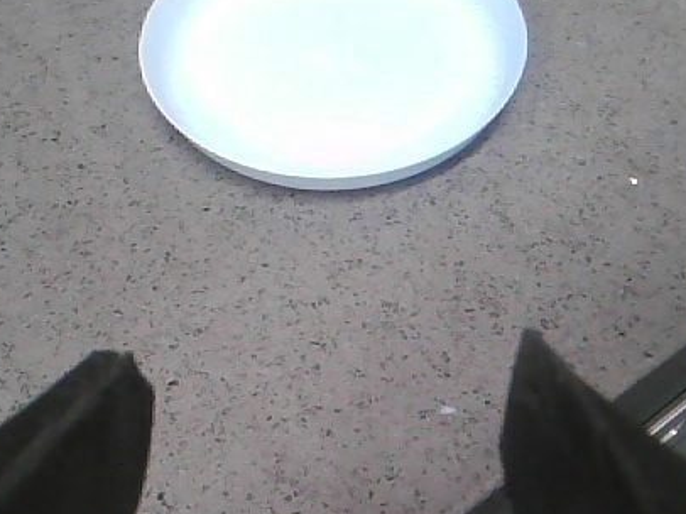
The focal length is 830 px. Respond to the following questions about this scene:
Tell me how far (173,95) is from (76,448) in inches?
12.13

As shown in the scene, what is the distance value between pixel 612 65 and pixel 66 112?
0.862 feet

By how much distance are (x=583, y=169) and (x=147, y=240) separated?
190mm

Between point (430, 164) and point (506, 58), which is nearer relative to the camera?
point (430, 164)

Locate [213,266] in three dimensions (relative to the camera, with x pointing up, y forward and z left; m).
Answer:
(-0.004, 0.338, 0.053)

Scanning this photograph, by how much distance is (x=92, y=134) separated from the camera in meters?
0.382

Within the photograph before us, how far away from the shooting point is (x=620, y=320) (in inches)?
12.63

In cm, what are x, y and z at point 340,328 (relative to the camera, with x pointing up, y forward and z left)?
(-2.8, 32.1, 0.1)

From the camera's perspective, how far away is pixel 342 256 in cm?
34.0

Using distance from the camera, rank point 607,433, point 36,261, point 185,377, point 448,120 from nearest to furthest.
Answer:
point 607,433
point 185,377
point 36,261
point 448,120

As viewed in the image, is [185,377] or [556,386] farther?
[185,377]

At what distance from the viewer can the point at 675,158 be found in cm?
36.7

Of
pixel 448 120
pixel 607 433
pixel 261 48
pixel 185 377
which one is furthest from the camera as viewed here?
pixel 261 48

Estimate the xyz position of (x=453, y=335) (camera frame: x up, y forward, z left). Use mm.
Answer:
(-30, 318, -42)

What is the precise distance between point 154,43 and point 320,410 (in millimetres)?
202

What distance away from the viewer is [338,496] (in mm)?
284

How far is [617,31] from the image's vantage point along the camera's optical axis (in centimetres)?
41.5

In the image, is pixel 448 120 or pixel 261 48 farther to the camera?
pixel 261 48

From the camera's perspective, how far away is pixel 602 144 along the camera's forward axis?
37.2 cm

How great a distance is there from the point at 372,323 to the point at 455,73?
0.462 ft

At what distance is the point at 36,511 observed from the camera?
8.5cm

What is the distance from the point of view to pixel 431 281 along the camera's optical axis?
33.2 centimetres

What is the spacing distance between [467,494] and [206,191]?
0.548 feet
